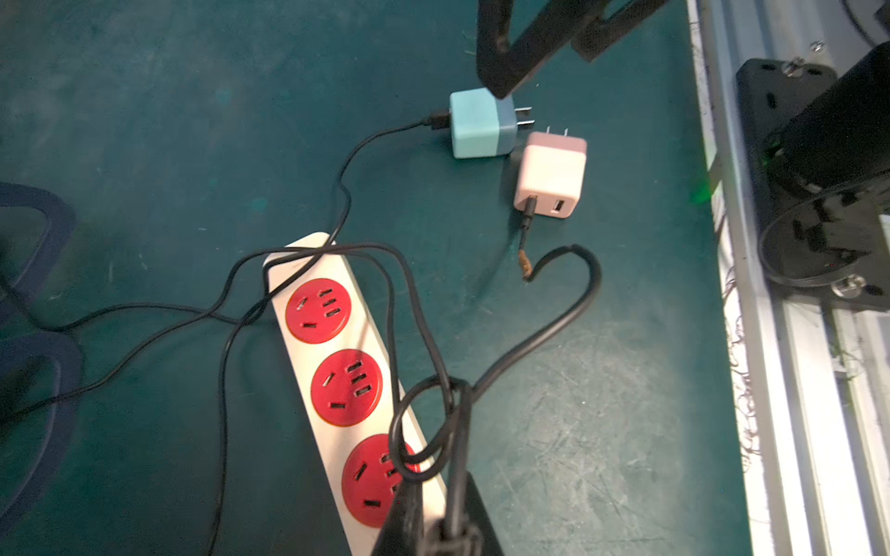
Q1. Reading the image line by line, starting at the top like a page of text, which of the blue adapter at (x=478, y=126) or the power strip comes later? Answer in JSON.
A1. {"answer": "the power strip"}

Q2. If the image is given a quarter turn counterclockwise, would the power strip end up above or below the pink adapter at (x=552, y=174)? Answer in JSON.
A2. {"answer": "below"}

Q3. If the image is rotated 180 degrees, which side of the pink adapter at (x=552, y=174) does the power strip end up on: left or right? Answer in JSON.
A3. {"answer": "right"}

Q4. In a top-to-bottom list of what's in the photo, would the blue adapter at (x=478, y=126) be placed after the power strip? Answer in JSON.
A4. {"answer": "no"}

